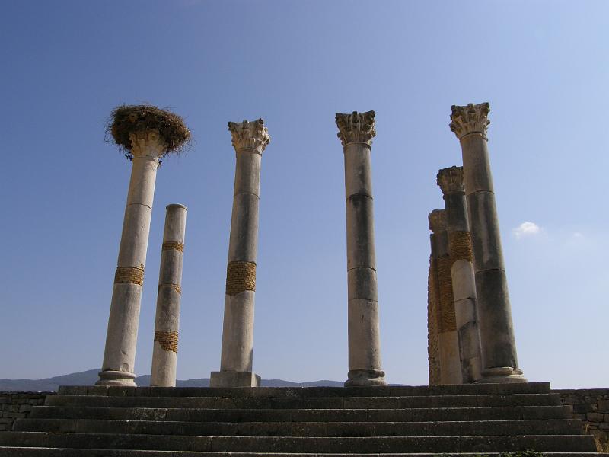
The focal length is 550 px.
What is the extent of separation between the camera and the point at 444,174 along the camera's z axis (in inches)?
833

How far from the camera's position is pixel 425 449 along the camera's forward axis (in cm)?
954

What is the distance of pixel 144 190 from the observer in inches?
684

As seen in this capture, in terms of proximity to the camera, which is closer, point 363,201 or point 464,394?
point 464,394

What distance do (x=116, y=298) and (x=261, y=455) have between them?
822cm

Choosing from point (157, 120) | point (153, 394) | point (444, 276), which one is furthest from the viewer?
point (444, 276)

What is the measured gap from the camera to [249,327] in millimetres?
15609

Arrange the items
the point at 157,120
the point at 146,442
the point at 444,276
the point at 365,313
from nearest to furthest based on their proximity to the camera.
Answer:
1. the point at 146,442
2. the point at 365,313
3. the point at 157,120
4. the point at 444,276

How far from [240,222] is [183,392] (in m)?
5.76

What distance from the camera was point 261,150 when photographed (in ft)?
59.0

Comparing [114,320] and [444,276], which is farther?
[444,276]

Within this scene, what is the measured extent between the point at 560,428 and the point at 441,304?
37.8ft

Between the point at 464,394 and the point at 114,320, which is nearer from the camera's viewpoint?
the point at 464,394

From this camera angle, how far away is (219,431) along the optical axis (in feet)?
34.5

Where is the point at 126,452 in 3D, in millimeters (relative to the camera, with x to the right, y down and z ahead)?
(-3221, 4048, 9984)

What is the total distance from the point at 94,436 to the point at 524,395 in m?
8.55

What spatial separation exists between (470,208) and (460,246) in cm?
398

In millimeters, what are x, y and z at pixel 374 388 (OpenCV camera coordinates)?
(1532, 3507, 12117)

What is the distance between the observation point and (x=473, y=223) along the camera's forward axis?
15.6m

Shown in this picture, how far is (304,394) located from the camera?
11969 mm

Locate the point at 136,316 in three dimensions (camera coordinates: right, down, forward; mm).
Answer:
(-4883, 2558, 16031)

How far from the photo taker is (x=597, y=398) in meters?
13.4

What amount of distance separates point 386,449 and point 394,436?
1.08ft
